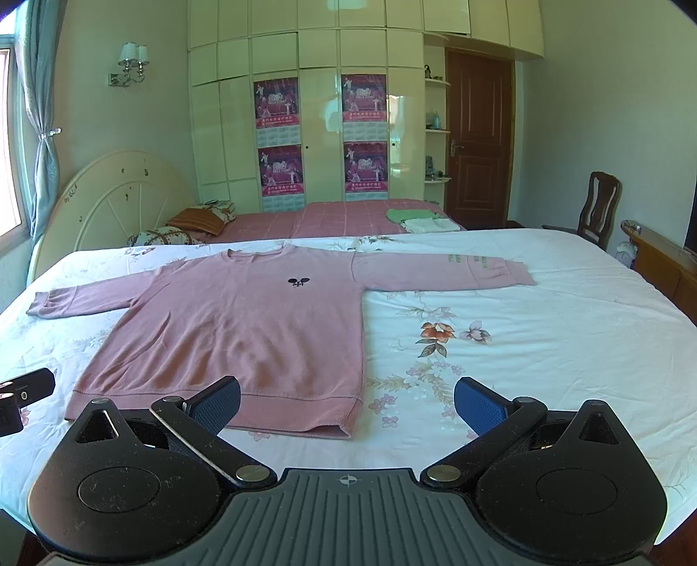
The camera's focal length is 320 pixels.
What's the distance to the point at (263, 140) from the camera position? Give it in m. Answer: 2.41 m or so.
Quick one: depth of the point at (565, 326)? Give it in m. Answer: 0.43 m from the camera.
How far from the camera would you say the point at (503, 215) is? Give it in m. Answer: 3.28 m, roughly.
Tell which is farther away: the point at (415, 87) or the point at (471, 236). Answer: the point at (415, 87)
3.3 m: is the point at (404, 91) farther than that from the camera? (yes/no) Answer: No.
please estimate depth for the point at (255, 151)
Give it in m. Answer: Maybe 2.45 m.
